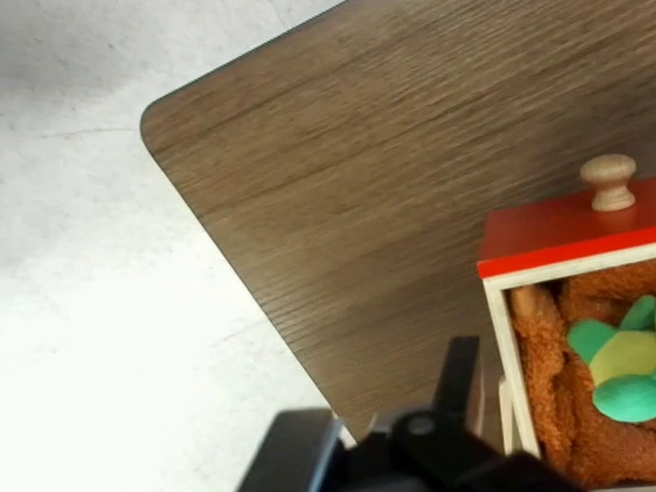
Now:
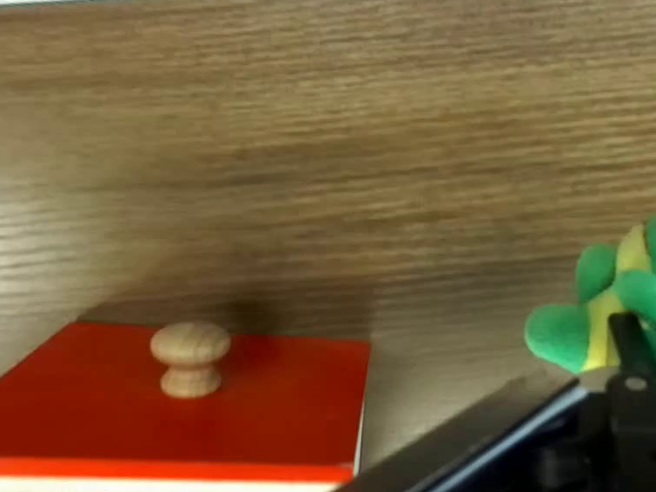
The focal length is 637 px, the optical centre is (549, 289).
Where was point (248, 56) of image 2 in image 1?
out of view
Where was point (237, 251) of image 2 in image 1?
[595, 115]
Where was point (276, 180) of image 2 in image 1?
[615, 41]
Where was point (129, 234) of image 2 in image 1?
[515, 126]
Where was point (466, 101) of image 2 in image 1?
out of view
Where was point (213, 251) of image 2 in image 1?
[577, 121]
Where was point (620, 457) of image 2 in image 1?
on the gripper
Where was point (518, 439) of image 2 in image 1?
on the gripper
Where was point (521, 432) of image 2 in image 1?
on the gripper
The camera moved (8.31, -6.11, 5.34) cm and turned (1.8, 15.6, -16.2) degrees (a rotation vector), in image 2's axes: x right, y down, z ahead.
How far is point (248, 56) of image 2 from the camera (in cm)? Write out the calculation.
Match in image 1: out of view, so can't triangulate
Estimated depth ≈ 22.2 cm
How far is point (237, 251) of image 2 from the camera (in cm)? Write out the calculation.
Match in image 1: (595, 115)
Lens distortion: small
Without the rotation = (595, 115) rotated by (-1.8, -15.6, 16.2) degrees = (467, 130)
Parallax in x = 467 - 237 = 230 px
Pixels from centre = 467 - 549 = -82 px
Depth = (focal length * move right - pixels from centre * move ahead) / parallax = (637 * 8.31 - (-82) * 5.34) / 230 = (5293.47 - (-437.88)) / 230 = 5731.35 / 230 = 24.9 cm
